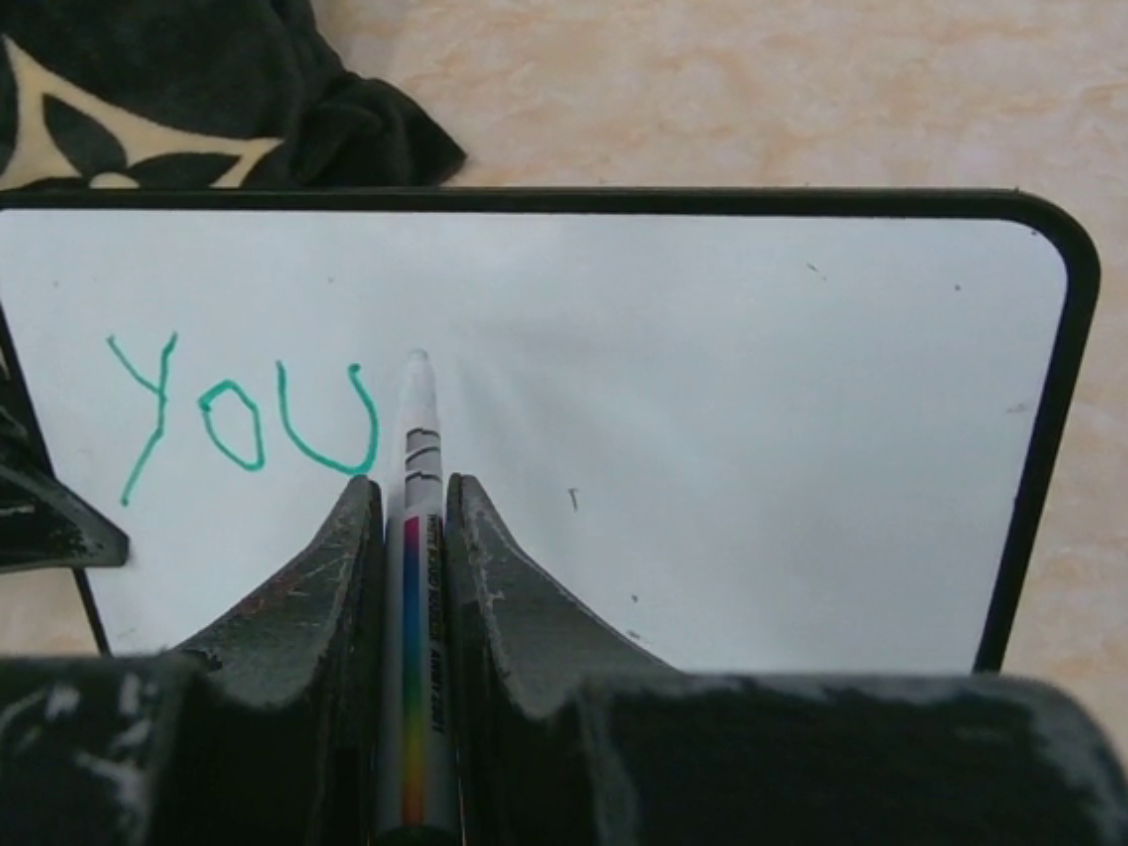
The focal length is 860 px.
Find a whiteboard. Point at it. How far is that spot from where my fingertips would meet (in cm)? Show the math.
Where the fingertips would meet: at (422, 494), depth ~ 14.9 cm
Whiteboard: at (751, 404), depth ~ 20.3 cm
Forward = object depth - fingertip depth = 20.3 - 14.9 = 5.4 cm
Right of the fingertips ~ 7.6 cm
Down from the fingertips ~ -1.4 cm
Straight-line distance = sqrt(forward**2 + right**2 + down**2) = sqrt(5.4**2 + 7.6**2 + (-1.4)**2) = 9.4 cm
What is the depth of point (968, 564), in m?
0.202
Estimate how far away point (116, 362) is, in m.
0.267
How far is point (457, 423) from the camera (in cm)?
23.3
